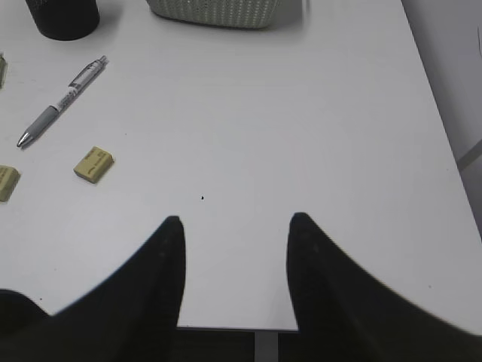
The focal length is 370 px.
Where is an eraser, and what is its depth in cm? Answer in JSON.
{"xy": [93, 163], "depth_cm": 35.3}
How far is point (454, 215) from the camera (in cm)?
37.3
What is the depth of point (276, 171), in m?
0.380
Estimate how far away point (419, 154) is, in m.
0.408
